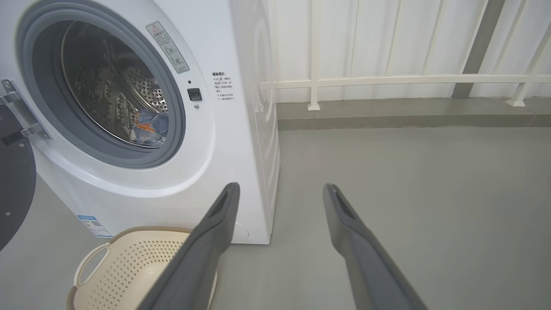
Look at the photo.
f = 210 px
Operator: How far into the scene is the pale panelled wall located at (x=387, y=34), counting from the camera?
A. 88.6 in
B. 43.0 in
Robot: B. 43.0 in
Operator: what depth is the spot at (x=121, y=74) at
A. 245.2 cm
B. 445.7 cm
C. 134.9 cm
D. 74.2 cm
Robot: D. 74.2 cm
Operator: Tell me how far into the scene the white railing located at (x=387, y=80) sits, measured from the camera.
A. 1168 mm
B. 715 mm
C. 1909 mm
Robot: A. 1168 mm
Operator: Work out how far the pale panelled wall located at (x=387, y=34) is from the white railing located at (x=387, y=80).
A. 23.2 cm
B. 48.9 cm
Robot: A. 23.2 cm
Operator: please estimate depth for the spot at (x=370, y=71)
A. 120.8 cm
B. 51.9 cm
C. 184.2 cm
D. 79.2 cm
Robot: A. 120.8 cm
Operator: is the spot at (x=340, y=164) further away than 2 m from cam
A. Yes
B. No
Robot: B. No
